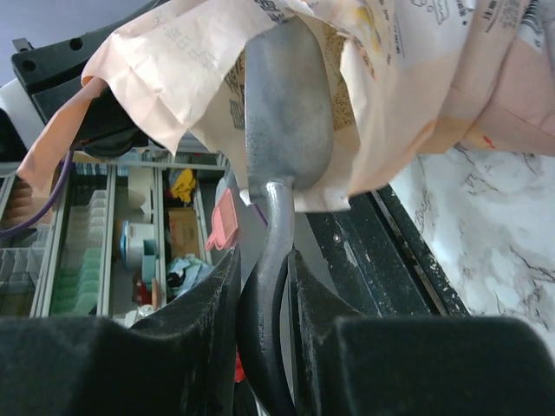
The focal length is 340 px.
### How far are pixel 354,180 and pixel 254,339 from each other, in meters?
0.089 meters.

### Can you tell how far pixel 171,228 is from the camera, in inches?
97.6 inches.

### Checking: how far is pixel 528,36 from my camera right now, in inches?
7.6 inches.

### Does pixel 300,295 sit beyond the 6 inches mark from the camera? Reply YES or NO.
NO.

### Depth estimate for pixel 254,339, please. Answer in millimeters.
113 millimeters.

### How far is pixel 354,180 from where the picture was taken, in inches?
6.5 inches.

